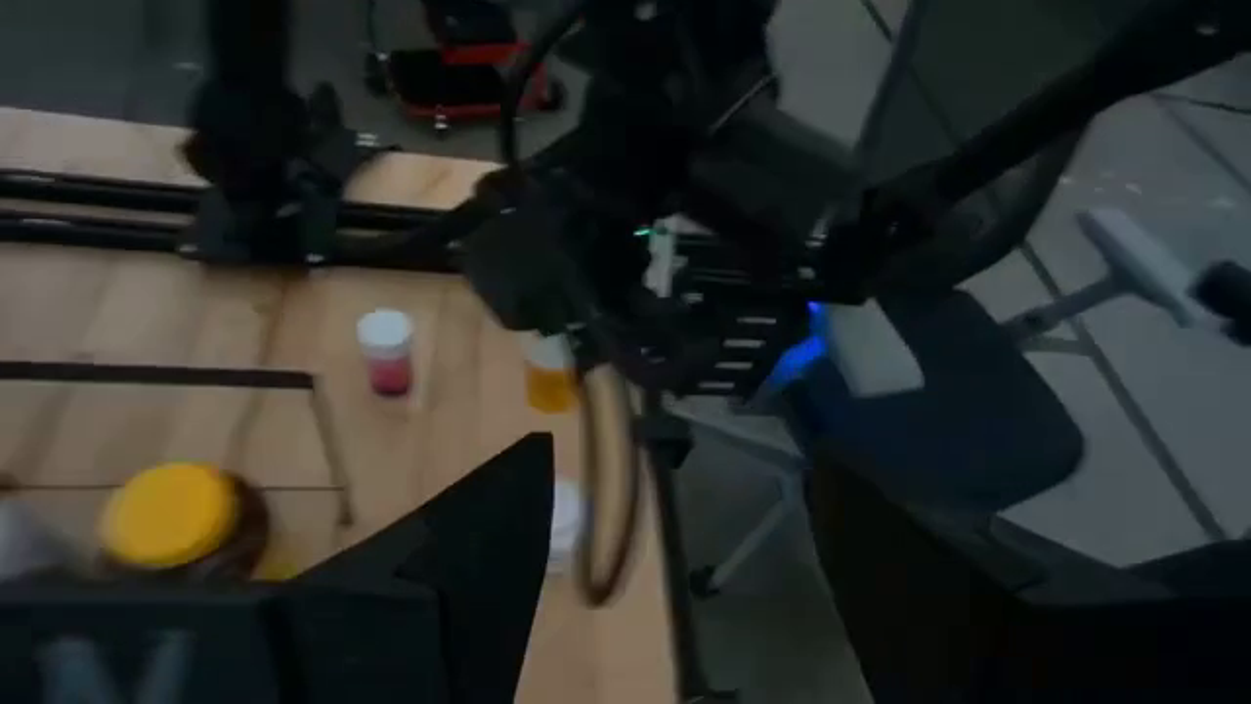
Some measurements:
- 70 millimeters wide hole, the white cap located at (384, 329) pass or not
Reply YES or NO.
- YES
